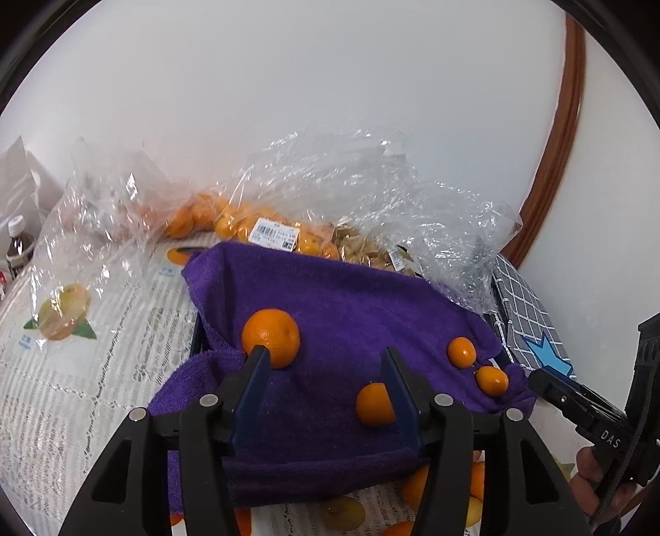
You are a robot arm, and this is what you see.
Say the depth of the purple towel seen at 351,297. Use cm. No need to be exact. Digits only.
29
Guess how far the small orange seen at 373,404 is from the lens. Use cm. No need to be exact. Digits only.
15
Which one is more distant from the lens: the bigger orange seen at 270,338 or the surface at 479,178?
surface at 479,178
What's the z-distance of the surface at 149,318 from the camera, in cm? No need to be exact. Digits only.
17
Where along the depth axis is the surface at 288,172, counting from the camera, in cm? No need to be exact. Digits only.
32
Report the depth value at the surface at 163,338. Use cm. No need to be exact. Digits only.
17
Work out how far the purple towel seen at 351,297 is from the surface at 163,338. Use cm. No need to be exact. Digits only.
20
Depth estimate for the surface at 404,163, please. Use cm. No need to be exact. Digits only.
40
